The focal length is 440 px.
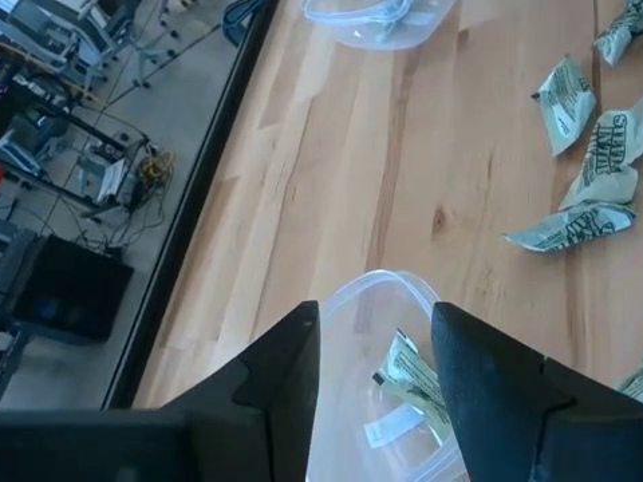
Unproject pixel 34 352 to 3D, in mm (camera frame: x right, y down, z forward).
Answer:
(-1961, 764, 3002)

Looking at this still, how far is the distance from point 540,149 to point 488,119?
4.2cm

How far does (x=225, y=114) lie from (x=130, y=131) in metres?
3.405

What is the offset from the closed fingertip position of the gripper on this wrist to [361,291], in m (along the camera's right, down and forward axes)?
(0.010, 0.010, 0.155)

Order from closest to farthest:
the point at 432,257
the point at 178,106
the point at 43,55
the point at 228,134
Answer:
the point at 432,257 < the point at 228,134 < the point at 178,106 < the point at 43,55

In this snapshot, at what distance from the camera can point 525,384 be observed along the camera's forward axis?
6.3 centimetres

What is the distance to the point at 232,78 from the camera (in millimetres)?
507

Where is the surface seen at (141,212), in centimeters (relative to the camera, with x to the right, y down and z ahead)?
(-116.6, -18.7, 285.2)

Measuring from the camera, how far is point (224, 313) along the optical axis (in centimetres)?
34.7

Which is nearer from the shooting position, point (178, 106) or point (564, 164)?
point (564, 164)

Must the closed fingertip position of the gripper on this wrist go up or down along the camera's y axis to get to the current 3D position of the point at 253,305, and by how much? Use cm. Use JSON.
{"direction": "down", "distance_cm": 2.9}

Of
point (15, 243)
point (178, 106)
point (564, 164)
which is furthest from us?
point (178, 106)

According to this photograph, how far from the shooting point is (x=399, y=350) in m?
0.216

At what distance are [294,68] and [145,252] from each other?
92.05 inches

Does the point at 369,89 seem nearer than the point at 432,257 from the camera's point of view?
No

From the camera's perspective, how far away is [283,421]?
0.066 metres

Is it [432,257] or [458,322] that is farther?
[432,257]

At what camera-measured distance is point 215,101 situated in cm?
284.5

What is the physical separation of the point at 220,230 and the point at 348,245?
165mm

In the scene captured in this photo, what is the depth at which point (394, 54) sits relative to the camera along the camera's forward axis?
34.7 cm

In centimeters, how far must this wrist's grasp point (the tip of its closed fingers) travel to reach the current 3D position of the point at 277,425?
5.1

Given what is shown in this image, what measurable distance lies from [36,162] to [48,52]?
1.081 metres

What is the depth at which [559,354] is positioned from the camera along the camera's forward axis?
17.7cm

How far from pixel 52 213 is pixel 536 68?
153.22 inches

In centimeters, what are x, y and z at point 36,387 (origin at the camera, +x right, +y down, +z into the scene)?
(-178.0, 91.8, 274.7)

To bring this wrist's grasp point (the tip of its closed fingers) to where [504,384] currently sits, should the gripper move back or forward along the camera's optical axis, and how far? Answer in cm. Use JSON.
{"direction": "back", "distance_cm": 4.1}

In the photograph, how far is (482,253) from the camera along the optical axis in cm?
22.0
